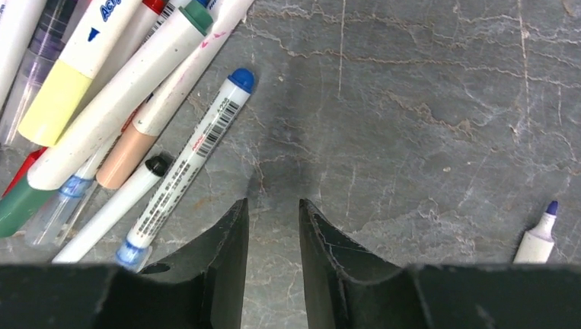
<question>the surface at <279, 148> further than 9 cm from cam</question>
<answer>yes</answer>
